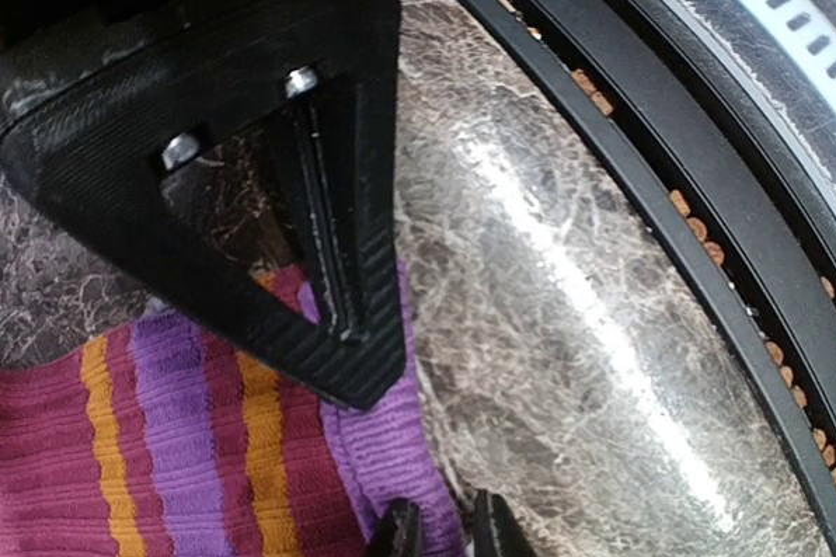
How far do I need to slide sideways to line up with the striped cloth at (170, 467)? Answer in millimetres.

left 71

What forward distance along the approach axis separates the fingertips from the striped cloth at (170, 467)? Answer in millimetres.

9

